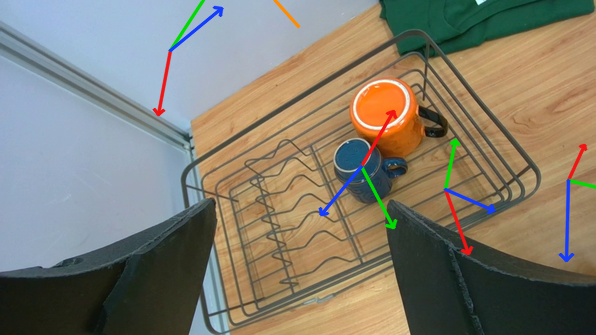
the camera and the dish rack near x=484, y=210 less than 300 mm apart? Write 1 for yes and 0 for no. 0
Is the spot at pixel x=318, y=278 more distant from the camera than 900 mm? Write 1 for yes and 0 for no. 0
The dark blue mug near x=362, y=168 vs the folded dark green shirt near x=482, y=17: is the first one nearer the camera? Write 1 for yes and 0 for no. 1
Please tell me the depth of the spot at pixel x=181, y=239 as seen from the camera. 105 mm
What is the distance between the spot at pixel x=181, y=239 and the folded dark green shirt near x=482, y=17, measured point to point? 539 mm
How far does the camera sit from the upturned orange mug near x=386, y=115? 369 mm
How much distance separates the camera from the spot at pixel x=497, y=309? 64 mm
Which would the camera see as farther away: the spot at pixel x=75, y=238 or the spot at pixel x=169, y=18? The spot at pixel x=169, y=18
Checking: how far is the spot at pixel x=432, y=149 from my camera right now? 427 mm
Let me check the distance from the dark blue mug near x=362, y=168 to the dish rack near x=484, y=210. 167 mm
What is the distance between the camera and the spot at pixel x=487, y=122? 422 mm
